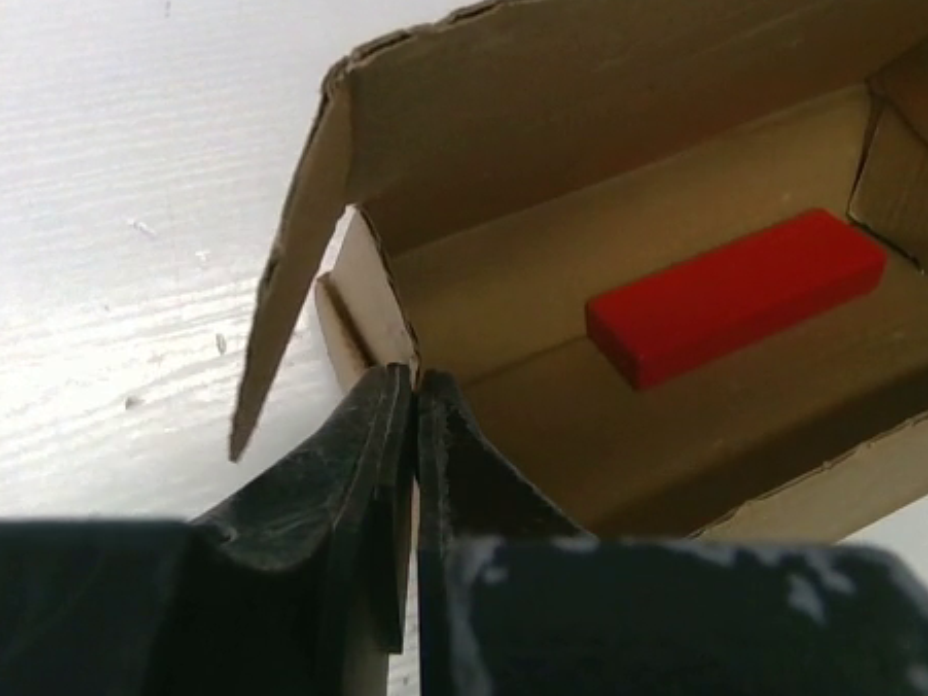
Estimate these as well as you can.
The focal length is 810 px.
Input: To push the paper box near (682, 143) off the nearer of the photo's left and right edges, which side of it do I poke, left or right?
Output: left
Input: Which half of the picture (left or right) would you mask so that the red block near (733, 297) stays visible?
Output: left
